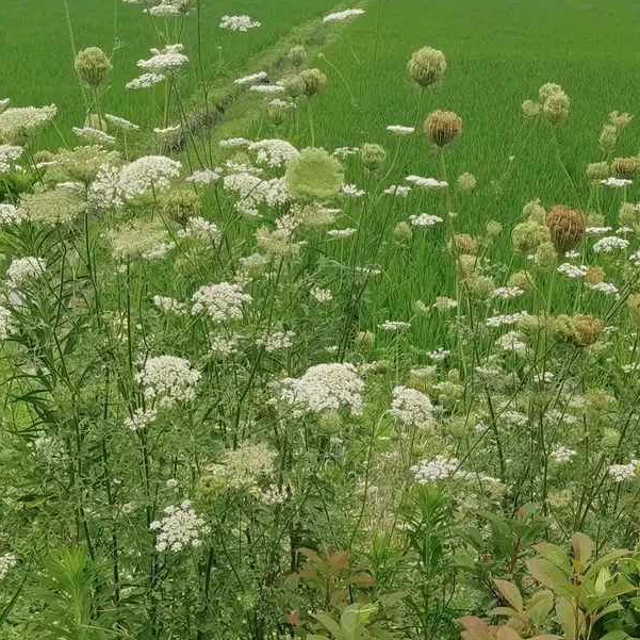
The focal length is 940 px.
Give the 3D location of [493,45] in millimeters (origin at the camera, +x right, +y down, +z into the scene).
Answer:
(3671, -5758, 19728)

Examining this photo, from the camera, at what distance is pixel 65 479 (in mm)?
2197

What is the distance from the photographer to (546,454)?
225cm

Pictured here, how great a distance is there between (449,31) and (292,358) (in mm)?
21503

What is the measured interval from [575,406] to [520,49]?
17.7 meters

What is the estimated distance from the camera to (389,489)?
3.19 m

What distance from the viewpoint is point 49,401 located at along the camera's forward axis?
2.46 metres

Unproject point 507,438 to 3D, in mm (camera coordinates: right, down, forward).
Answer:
(530, 334, 2590)

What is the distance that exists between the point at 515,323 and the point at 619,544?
0.72 metres

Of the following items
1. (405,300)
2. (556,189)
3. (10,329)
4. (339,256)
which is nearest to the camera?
(10,329)

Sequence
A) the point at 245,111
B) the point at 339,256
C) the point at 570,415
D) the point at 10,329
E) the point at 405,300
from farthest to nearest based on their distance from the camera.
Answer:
the point at 245,111
the point at 405,300
the point at 339,256
the point at 570,415
the point at 10,329

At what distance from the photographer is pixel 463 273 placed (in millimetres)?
2951

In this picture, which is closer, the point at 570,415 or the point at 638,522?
the point at 638,522

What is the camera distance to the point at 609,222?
22.5ft

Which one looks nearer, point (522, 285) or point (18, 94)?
point (522, 285)

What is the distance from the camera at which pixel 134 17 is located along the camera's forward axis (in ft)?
71.5

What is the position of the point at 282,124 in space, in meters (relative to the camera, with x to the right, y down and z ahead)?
(-0.13, -0.70, 3.40)

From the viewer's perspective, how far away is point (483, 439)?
2.52 m

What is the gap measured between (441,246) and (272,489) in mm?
4852

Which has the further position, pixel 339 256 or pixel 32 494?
pixel 339 256

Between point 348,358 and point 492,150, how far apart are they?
633 centimetres

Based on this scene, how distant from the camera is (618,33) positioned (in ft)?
82.0

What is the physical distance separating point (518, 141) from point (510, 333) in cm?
649
